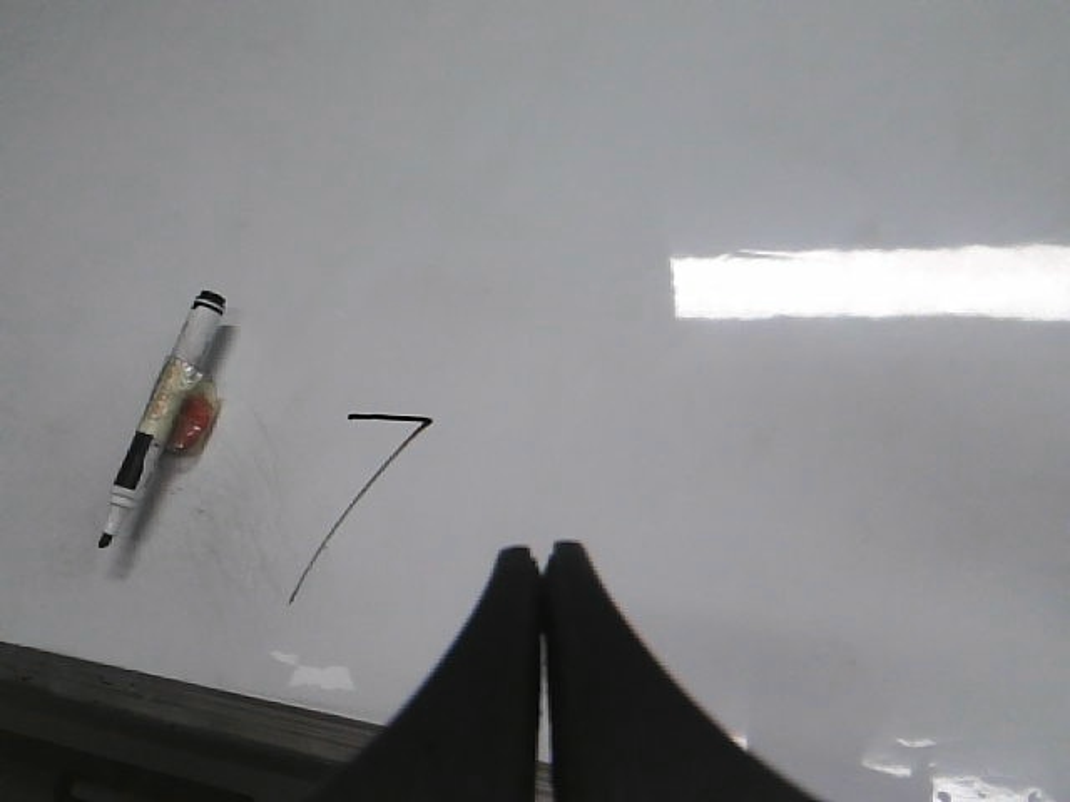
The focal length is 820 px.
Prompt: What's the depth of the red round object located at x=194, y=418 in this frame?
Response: approximately 0.429 m

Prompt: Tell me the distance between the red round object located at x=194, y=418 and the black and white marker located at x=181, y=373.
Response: approximately 0.024 m

